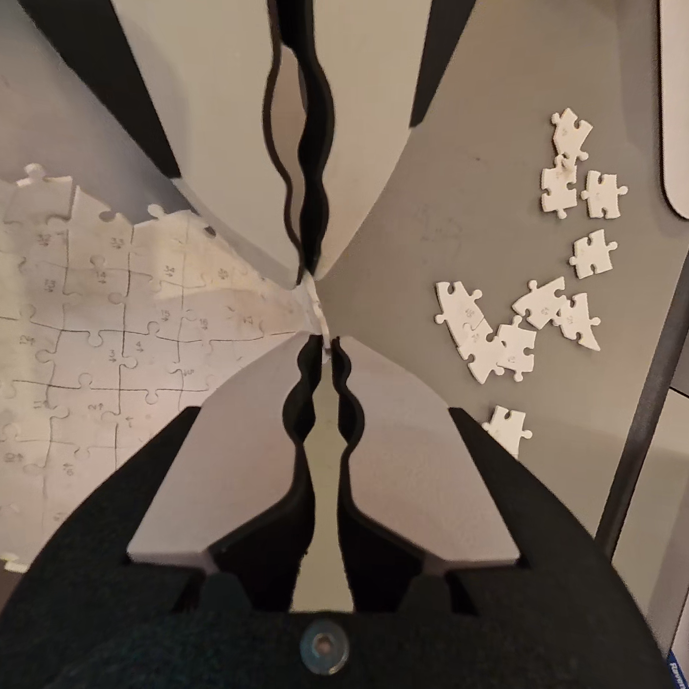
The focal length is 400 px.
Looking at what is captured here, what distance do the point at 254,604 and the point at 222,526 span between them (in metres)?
0.170

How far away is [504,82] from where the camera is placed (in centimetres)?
26.5

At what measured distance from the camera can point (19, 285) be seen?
0.147 metres

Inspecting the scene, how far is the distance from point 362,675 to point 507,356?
24.1cm

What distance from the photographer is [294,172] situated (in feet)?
0.727

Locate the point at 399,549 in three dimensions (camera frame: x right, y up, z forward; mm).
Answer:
(9, -34, 63)

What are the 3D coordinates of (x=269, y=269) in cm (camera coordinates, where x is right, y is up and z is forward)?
(-2.4, 2.3, 12.5)

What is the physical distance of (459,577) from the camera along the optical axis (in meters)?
0.059

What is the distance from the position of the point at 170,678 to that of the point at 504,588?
47mm

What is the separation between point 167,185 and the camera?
0.200m

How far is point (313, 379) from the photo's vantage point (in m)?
0.124

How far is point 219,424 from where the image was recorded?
0.087 metres

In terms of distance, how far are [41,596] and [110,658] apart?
18mm

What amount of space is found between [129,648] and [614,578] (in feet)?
0.228

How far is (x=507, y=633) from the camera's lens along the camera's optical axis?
4.9 cm

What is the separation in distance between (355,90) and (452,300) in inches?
6.66

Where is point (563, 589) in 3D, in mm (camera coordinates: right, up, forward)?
(33, -37, 58)

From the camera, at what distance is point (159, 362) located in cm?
18.1
